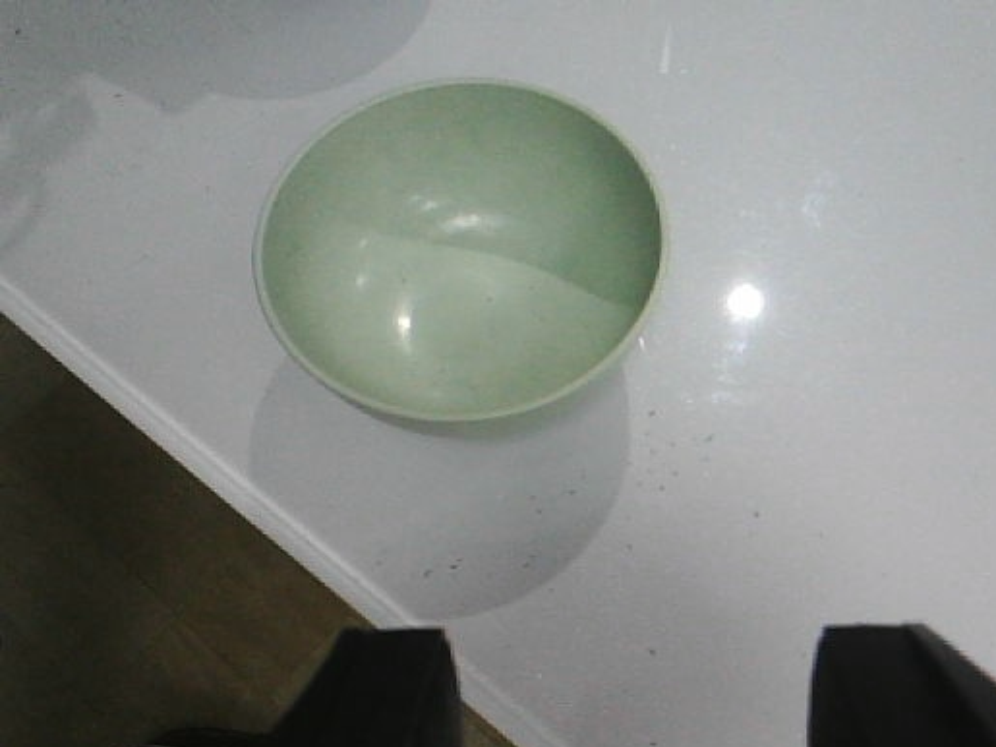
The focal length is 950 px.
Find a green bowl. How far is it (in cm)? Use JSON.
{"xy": [457, 250], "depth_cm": 36.4}
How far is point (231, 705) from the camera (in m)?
1.076
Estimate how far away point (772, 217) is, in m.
0.397
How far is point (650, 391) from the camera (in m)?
0.362
